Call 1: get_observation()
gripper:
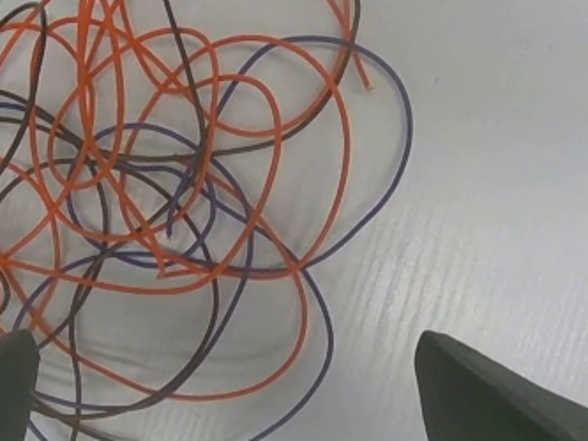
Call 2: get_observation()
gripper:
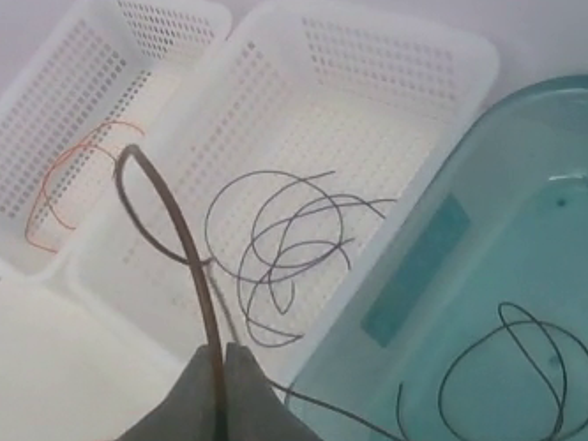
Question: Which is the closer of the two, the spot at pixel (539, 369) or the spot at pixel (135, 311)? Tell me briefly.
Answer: The spot at pixel (539, 369).

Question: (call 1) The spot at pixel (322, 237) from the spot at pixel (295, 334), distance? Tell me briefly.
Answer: Estimated: 3.6 cm.

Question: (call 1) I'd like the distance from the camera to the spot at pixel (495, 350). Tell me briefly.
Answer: Roughly 24.9 cm.

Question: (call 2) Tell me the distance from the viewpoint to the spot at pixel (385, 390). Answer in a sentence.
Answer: The spot at pixel (385, 390) sits about 54.9 cm away.

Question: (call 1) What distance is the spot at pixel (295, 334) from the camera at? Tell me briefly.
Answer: About 24.4 cm from the camera.

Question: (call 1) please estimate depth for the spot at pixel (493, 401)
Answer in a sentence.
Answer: It's 11.0 cm away.

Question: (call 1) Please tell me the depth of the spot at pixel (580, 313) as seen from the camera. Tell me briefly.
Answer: Somewhere near 25.1 cm.

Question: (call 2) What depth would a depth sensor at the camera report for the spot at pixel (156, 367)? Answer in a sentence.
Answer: I'd estimate 64.9 cm.

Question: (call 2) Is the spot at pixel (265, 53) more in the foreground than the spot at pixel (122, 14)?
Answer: Yes.

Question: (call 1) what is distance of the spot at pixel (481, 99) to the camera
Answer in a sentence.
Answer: It's 25.2 cm away.

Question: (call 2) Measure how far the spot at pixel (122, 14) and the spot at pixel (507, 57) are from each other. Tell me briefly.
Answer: About 48.0 cm, straight-line.

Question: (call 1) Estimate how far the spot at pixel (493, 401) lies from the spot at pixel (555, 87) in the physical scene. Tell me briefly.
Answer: ~17.2 cm

